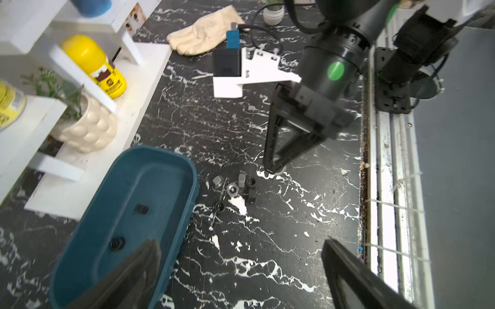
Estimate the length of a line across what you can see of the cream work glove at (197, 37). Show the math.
Physical size ≈ 23.1 cm
Edges: (174, 50), (239, 16)
Apparent size = √((239 − 174)² + (50 − 16)²) = 73 px
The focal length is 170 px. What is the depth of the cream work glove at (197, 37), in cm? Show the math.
Distance from the camera = focal length × physical size / apparent size = 170 × 23.1 / 73 = 53.8 cm
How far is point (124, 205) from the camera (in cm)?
34.2
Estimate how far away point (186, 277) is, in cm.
29.3
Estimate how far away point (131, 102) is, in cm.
43.3
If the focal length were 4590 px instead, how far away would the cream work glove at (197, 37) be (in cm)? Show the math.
Distance from the camera = focal length × physical size / apparent size = 4590 × 23.1 / 73 = 1452.5 cm
